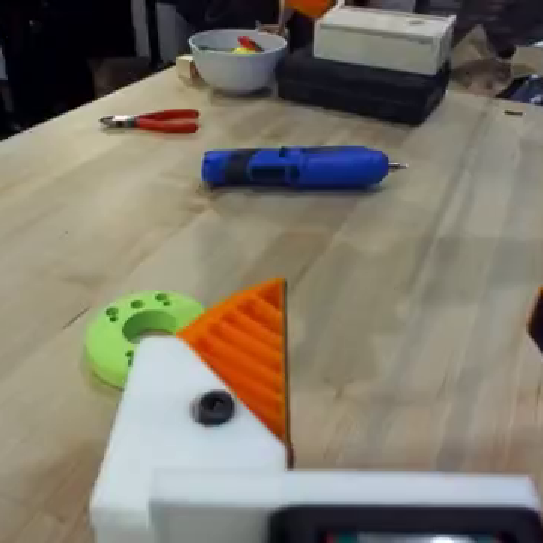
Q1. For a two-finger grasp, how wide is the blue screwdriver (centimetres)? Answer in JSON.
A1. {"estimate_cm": 4.3}

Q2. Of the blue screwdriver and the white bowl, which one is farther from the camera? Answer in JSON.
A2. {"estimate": "white bowl"}

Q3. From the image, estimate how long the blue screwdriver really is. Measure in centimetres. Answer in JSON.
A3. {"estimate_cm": 24.1}

